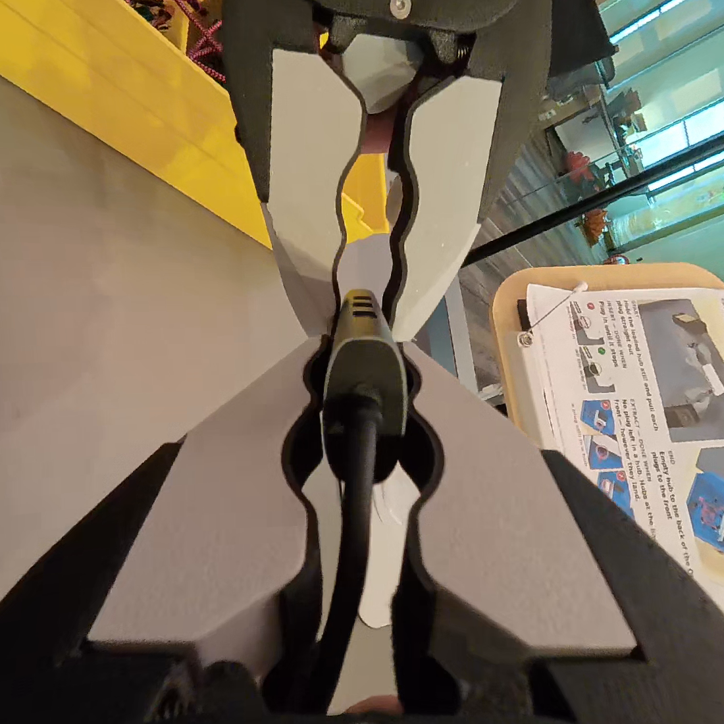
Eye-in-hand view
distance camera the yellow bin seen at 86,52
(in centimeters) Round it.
The depth is 31 cm.
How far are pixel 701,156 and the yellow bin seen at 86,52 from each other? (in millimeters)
Just about 1905 mm.
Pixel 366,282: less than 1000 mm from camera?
yes
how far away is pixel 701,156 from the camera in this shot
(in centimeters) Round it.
Estimated at 170 cm.
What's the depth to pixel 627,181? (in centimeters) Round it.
Depth: 180 cm.
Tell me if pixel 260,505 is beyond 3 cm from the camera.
yes
